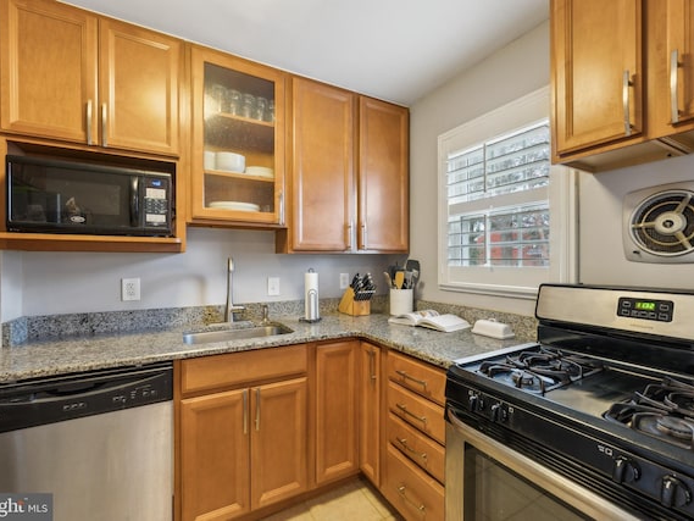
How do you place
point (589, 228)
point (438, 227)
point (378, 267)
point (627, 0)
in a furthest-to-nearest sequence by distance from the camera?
point (378, 267), point (438, 227), point (589, 228), point (627, 0)

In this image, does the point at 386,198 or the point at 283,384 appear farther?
the point at 386,198

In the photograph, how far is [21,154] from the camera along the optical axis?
5.07 ft

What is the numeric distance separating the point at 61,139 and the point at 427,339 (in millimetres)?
1842

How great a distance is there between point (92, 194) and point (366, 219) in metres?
1.44

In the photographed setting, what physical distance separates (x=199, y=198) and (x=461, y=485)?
1.71 meters

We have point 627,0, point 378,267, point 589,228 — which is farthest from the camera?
point 378,267

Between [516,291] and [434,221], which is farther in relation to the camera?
[434,221]

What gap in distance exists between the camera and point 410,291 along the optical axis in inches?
85.6

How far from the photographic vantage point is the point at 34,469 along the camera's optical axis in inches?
47.1

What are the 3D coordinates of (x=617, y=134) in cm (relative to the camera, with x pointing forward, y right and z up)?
(102, 86, 40)

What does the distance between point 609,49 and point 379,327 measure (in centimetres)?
148

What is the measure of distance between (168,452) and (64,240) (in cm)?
101

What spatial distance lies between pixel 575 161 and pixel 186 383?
178 centimetres

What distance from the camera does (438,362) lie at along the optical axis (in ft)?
4.19

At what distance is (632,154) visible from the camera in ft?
3.84

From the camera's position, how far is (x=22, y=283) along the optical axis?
1.66 metres

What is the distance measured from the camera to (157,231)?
159 centimetres

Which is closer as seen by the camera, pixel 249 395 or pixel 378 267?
pixel 249 395

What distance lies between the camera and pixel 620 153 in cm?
115

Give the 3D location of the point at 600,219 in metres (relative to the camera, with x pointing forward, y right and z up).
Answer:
(1.34, 1.05, 0.17)

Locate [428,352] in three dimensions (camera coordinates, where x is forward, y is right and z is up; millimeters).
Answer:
(1359, 340, -377)

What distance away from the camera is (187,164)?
5.67 feet
